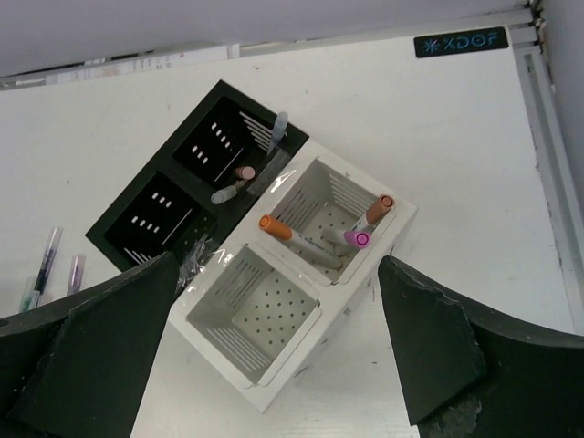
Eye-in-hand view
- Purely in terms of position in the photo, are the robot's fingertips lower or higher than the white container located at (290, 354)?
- Higher
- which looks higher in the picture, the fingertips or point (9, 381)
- The fingertips
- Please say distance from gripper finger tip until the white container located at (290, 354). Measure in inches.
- About 5.1 inches
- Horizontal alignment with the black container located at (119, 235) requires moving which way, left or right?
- Left
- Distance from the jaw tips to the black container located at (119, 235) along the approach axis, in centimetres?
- About 11.5 centimetres
